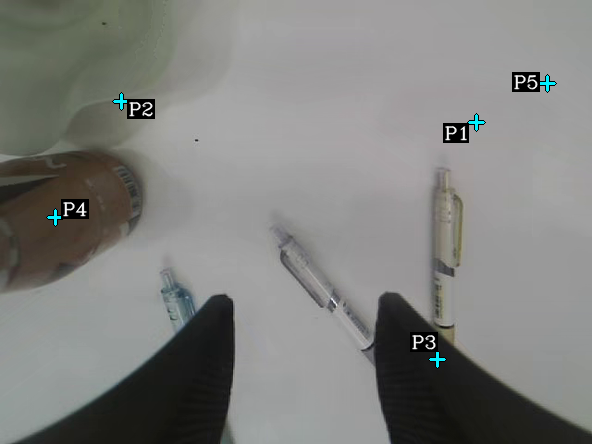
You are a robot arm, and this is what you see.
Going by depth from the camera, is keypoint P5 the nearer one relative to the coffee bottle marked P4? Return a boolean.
False
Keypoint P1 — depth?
~26.0 centimetres.
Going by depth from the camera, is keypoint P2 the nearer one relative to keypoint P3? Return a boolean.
False
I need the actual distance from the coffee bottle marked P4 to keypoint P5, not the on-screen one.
~25.7 centimetres.
